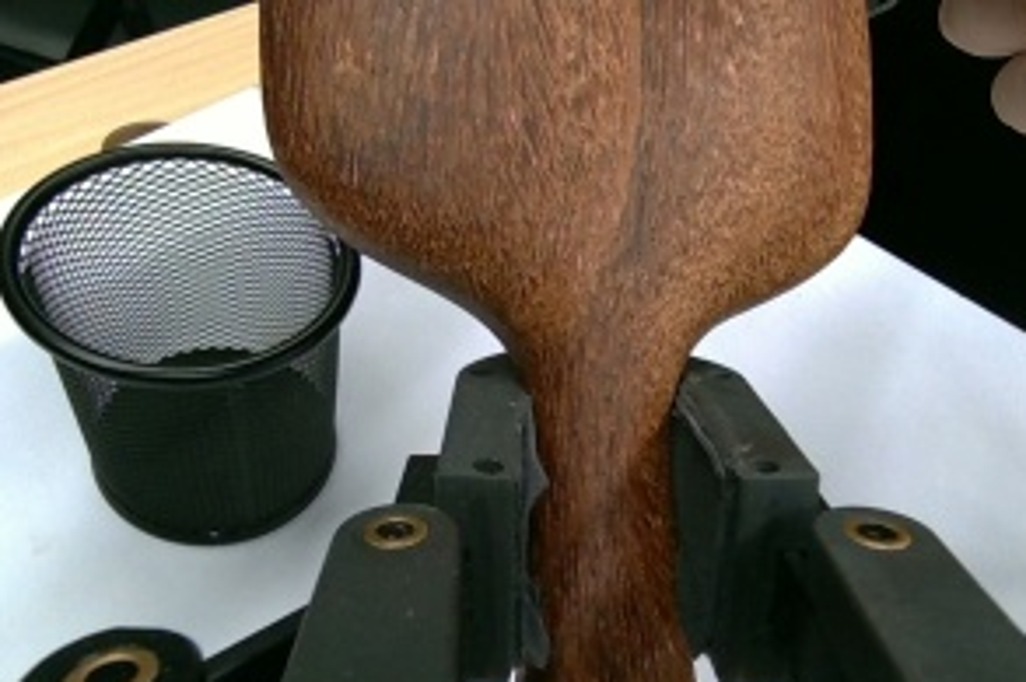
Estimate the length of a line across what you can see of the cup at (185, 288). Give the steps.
Real span ≈ 12.4 cm
Endpoints: (116, 153), (297, 508)
Span in pixels = √((297 - 116)² + (508 - 153)²) = 398 px
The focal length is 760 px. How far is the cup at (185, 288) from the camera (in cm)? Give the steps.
Distance = focal length · real span / span in pixels = 760 · 12.4 / 398 = 23.7 cm
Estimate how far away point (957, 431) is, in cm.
38.9
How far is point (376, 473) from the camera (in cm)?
29.1
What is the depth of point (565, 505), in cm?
9.5
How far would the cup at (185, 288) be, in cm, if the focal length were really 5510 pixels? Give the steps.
Distance = focal length · real span / span in pixels = 5510 · 12.4 / 398 = 171.7 cm
